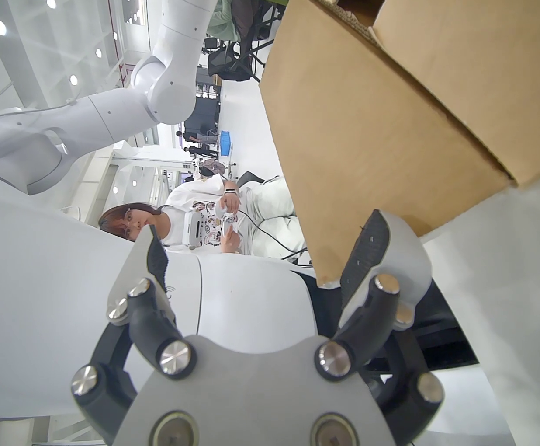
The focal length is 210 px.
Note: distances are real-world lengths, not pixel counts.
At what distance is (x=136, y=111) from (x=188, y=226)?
2.160ft

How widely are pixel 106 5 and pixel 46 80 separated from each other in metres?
2.586

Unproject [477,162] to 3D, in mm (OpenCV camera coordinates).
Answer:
(82, -24, 77)

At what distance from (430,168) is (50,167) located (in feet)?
1.698

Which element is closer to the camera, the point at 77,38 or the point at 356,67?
the point at 356,67

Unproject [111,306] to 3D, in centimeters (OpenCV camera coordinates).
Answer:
(-6.1, 3.2, 7.6)

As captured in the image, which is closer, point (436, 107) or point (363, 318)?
point (363, 318)

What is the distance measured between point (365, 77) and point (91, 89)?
6.816 metres

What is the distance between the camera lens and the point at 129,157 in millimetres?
5098

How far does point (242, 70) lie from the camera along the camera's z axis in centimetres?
214.7

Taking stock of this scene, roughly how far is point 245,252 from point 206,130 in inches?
185.05

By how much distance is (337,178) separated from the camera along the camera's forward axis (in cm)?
14.9

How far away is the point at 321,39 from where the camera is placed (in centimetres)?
16.7

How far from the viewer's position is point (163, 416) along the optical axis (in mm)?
45

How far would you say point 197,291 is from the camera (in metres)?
0.267

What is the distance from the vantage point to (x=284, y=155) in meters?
0.220

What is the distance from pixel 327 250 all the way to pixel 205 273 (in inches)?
7.69

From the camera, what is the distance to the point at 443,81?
3.28 inches

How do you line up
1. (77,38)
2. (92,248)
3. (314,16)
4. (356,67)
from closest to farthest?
(356,67)
(314,16)
(92,248)
(77,38)

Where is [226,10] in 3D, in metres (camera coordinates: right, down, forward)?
(-0.379, -1.825, 1.617)

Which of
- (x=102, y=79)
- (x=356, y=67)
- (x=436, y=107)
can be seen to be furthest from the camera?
(x=102, y=79)

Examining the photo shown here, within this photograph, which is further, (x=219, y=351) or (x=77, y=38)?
(x=77, y=38)

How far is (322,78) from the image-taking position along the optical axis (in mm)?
167
